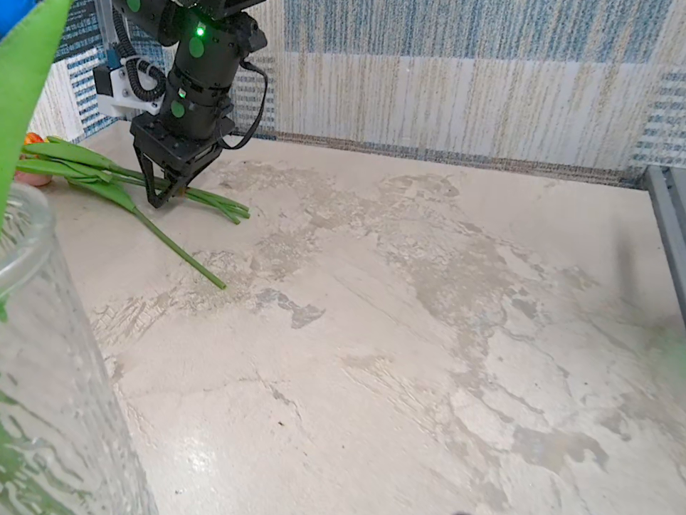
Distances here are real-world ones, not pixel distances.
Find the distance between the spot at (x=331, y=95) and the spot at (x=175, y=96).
315 mm
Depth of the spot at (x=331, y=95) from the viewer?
697 mm
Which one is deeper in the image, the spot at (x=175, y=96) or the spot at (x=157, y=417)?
the spot at (x=175, y=96)
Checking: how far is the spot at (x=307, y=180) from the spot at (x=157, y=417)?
353 mm
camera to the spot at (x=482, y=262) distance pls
476 mm
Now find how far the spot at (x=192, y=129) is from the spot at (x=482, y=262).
287 mm
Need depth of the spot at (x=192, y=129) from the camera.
436 mm
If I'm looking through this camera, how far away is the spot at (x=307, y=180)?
590 mm
